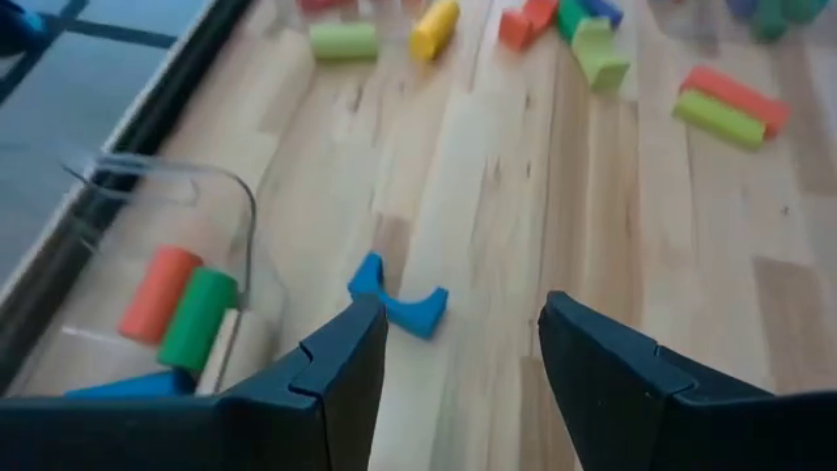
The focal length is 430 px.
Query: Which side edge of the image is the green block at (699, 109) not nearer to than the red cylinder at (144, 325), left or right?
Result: left
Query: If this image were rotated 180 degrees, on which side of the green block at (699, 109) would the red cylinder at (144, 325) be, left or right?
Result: right
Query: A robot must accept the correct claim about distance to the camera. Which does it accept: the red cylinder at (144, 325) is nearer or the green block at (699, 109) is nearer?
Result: the red cylinder is nearer
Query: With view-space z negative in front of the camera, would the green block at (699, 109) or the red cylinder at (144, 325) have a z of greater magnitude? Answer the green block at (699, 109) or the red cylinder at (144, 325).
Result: the green block
